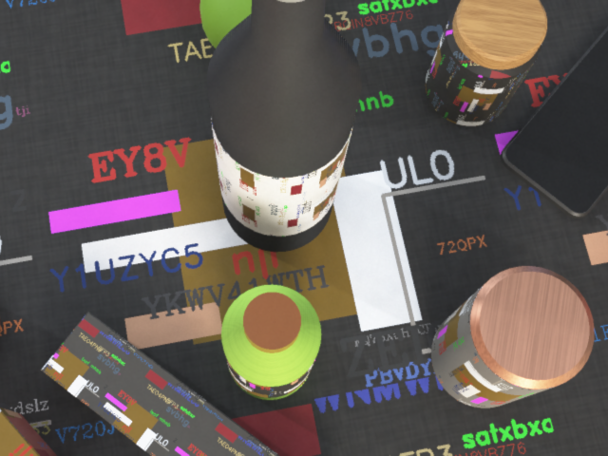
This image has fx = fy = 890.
the can at (513, 338) distance from lens (cm) = 47.0
the bottle at (271, 341) depth (cm) = 45.3
the phone at (596, 118) camera depth (cm) = 63.2
